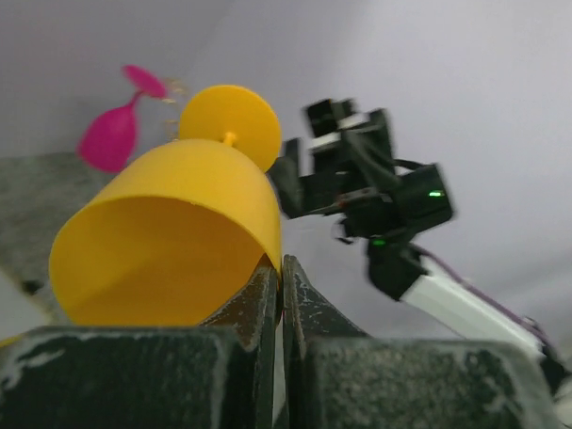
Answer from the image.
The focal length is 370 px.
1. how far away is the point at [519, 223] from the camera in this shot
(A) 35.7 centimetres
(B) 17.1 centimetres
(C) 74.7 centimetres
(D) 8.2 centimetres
C
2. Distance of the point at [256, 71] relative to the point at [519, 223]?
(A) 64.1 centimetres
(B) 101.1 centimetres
A
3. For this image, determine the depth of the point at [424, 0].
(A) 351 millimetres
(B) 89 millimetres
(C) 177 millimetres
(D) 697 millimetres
D
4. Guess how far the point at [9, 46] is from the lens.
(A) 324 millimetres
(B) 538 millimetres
B
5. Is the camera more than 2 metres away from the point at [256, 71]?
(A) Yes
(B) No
B
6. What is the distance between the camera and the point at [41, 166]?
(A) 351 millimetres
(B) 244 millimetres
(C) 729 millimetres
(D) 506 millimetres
C
